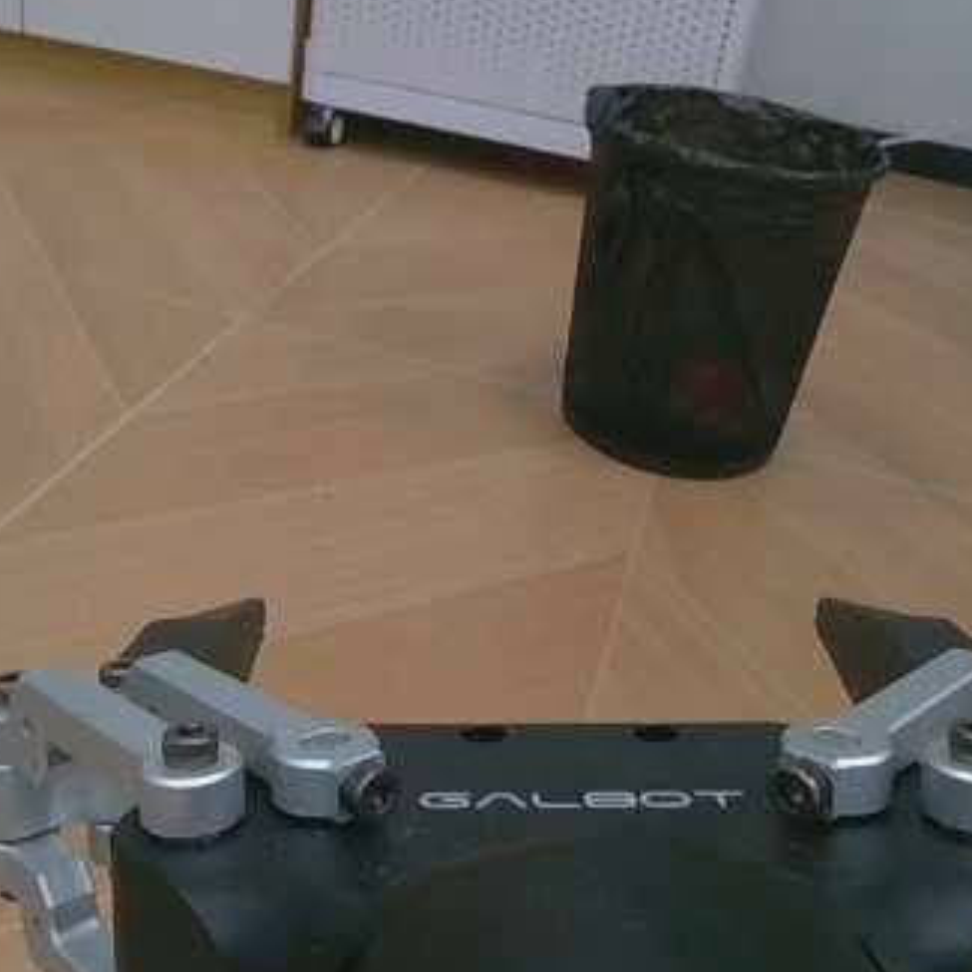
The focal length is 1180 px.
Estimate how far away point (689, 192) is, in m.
0.83
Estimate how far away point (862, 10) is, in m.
1.82
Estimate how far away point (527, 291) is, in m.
1.25
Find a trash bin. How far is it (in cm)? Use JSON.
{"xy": [728, 198], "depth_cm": 82.0}
